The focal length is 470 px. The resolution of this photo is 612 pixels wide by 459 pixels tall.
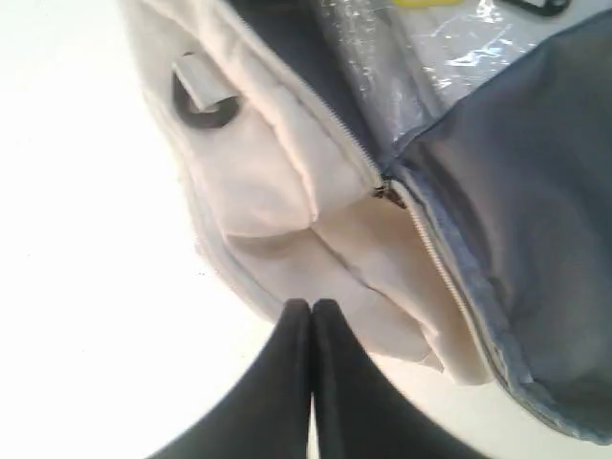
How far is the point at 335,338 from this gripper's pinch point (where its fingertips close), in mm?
27

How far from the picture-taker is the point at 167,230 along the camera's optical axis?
369 millimetres

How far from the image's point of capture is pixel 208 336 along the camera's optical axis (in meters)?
0.349

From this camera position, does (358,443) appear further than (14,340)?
No

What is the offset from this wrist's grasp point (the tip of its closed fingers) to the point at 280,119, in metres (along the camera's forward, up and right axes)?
(0.088, 0.071, -0.012)

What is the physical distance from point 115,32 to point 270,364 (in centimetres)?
40.0

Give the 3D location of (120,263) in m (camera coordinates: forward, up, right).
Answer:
(0.386, -0.045, -0.150)

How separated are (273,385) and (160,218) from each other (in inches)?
12.40

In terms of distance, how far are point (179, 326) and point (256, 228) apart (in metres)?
0.179

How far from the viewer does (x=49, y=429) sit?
1.322 feet

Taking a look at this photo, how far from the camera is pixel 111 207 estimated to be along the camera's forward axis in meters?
0.393

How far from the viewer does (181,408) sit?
353 mm

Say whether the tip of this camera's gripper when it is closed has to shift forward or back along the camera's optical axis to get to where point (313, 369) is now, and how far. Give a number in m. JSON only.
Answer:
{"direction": "back", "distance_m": 0.028}

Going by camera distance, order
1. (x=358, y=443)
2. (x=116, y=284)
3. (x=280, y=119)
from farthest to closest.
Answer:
(x=116, y=284)
(x=280, y=119)
(x=358, y=443)

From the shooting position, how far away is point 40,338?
0.414 meters

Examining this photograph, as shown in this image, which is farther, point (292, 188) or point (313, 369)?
point (292, 188)

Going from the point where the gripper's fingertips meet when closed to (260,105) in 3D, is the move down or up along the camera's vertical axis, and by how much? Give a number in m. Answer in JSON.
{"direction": "up", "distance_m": 0.079}

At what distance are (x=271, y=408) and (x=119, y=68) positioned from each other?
0.393 m

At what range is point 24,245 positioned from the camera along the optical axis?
429mm

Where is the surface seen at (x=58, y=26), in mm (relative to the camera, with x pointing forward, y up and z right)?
(435, 166, -225)

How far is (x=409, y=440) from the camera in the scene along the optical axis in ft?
0.205

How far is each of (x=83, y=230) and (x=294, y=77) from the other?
28.0cm

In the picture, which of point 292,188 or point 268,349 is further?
point 292,188

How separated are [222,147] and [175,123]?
3.3cm

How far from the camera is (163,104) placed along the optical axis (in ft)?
0.821

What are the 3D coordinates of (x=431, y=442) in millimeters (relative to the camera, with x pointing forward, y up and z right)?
(62, -31, 17)

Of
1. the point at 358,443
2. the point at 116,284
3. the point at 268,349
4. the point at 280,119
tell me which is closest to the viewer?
the point at 358,443
